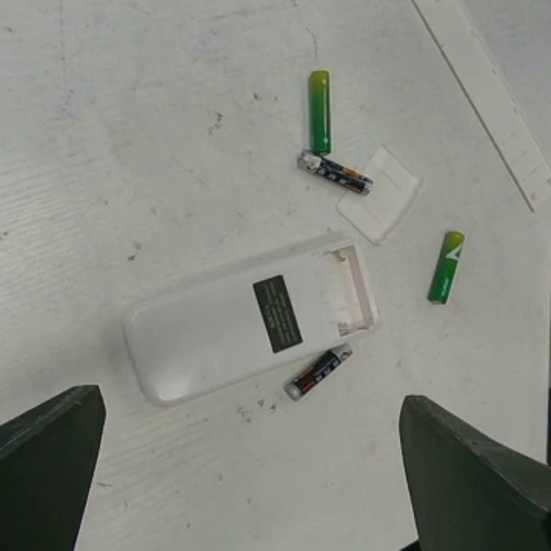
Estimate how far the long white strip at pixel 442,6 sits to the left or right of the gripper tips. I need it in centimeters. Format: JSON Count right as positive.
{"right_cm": 10.2}

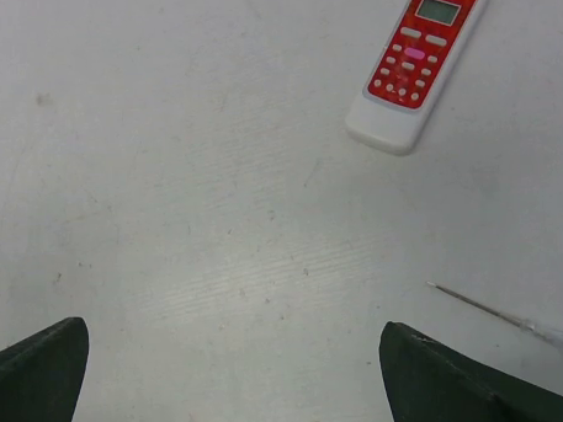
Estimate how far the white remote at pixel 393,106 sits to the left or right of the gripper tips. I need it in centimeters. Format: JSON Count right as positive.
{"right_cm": 11.5}

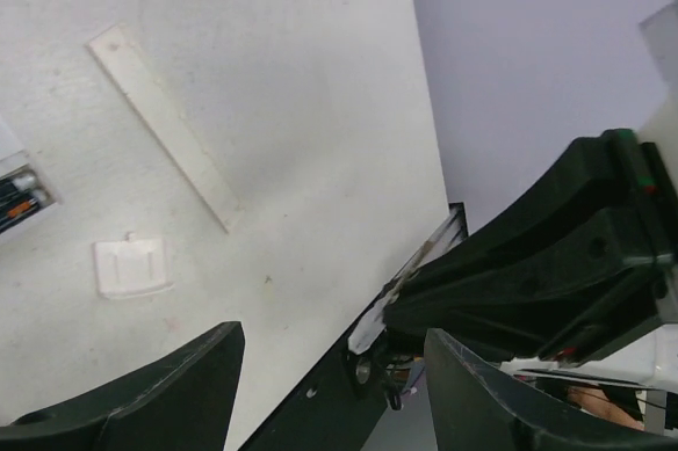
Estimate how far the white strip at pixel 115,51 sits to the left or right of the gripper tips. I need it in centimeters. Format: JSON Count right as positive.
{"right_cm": -13.8}

